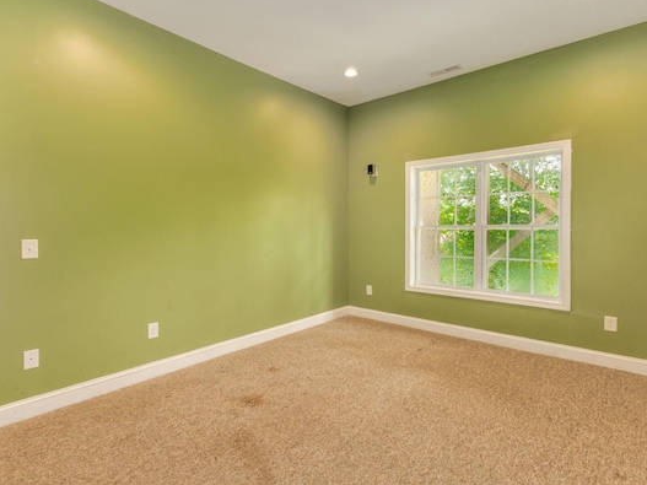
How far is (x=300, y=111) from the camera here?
3956 millimetres

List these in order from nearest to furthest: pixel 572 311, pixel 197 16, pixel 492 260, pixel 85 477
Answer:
pixel 85 477 < pixel 197 16 < pixel 572 311 < pixel 492 260

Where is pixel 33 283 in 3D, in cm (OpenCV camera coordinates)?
(-185, 26, 216)

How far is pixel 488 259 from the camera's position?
374 cm

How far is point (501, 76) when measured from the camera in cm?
345

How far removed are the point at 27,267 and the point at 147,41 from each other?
188 cm

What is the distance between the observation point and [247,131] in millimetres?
3412

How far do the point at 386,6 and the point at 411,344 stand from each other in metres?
2.94

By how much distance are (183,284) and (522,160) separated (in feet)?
11.2

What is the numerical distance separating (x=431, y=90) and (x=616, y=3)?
64.6 inches

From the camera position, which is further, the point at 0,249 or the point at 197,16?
the point at 197,16

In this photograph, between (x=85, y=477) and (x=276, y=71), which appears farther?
(x=276, y=71)

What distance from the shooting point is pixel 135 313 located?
104 inches

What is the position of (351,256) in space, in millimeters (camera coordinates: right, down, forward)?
(368, 178, 4678)

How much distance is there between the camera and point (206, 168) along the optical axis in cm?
308

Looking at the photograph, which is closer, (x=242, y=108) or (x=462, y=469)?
(x=462, y=469)

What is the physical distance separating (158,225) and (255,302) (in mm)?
1260

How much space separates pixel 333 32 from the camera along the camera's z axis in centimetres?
282

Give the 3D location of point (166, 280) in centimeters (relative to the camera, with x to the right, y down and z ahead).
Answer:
(-130, 31, 282)

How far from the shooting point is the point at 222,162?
3.20 m

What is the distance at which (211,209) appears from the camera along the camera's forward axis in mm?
3127

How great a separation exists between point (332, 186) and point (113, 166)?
8.37 feet

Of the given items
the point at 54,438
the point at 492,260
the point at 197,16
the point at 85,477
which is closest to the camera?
the point at 85,477
